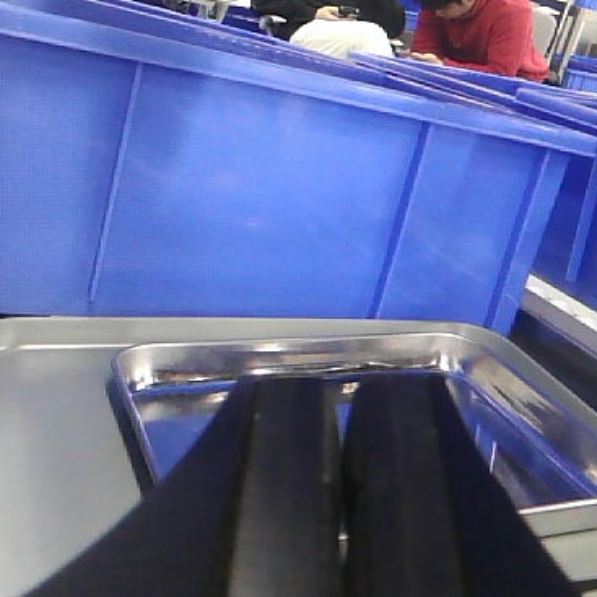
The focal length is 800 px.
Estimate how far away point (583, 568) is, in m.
0.369
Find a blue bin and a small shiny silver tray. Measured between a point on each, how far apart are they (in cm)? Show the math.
Blue bin: at (82, 168), depth ≈ 45.6 cm
Small shiny silver tray: at (566, 480), depth ≈ 45.3 cm
Difference across the image ≈ 32.5 cm
Depth difference = 45.6 - 45.3 = 0.3 cm
Total distance = √(difference across the image² + depth difference²) = √(32.5² + 0.3²) = 32.5 cm
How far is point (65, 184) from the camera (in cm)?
45.6
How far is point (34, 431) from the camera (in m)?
0.384
